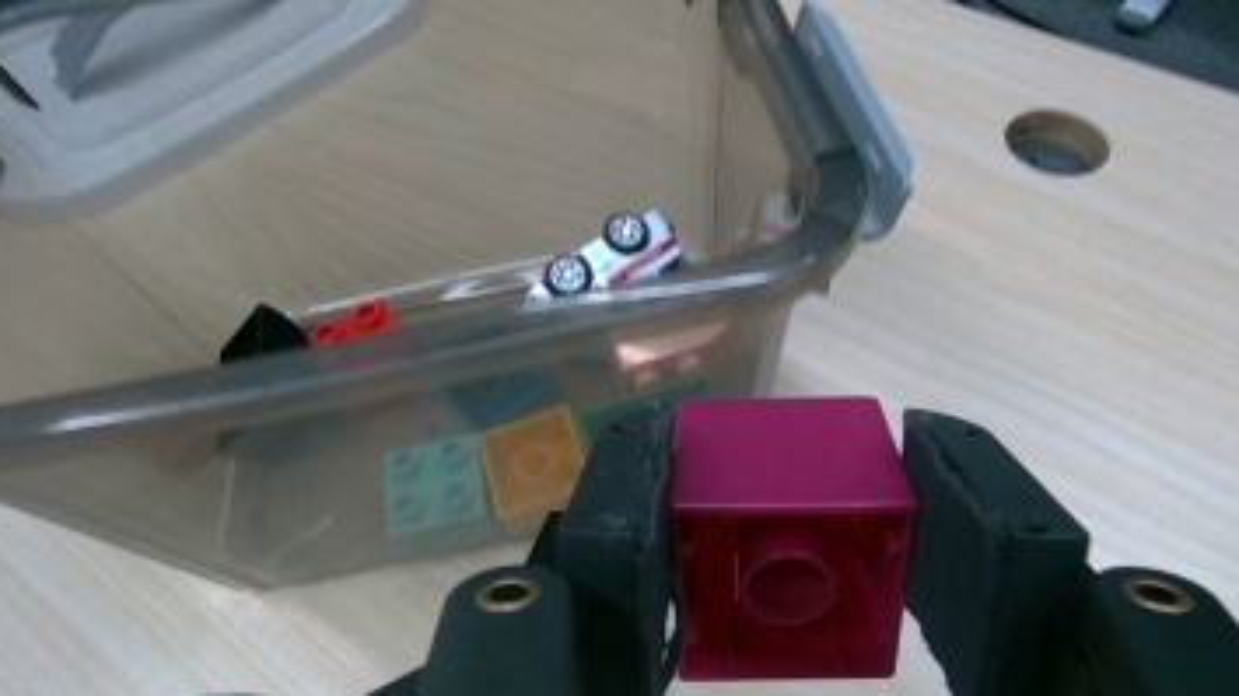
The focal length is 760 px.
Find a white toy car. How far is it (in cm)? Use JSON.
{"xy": [635, 253], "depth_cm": 27.7}
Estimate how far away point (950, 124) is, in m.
0.379
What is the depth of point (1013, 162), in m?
0.363
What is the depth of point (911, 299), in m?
0.320
